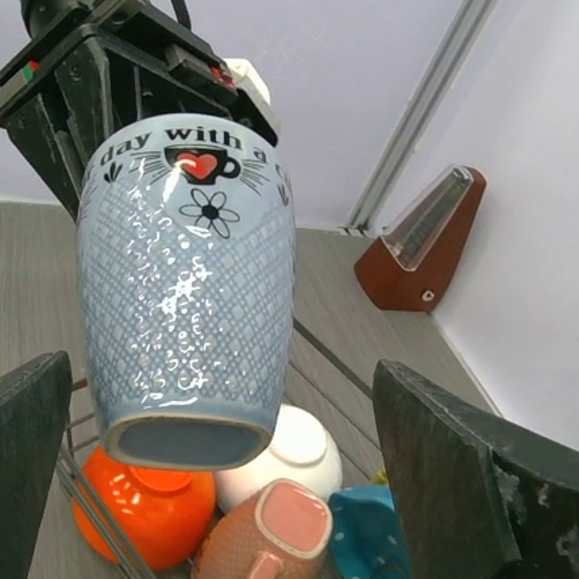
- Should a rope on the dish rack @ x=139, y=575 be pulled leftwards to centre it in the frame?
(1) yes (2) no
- 2
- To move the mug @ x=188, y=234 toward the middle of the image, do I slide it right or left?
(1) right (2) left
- 1
